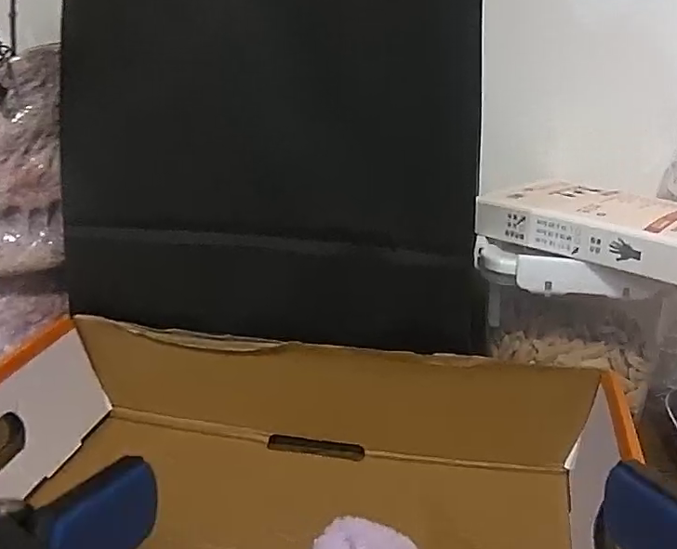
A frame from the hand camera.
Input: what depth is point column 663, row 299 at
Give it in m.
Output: 0.340 meters.
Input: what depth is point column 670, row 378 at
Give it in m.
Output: 0.401 meters.
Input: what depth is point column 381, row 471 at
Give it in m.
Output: 0.376 meters.
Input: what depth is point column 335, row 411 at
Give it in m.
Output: 0.388 meters.
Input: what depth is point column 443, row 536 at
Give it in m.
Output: 0.325 meters.
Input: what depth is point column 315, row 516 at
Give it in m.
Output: 0.343 meters.
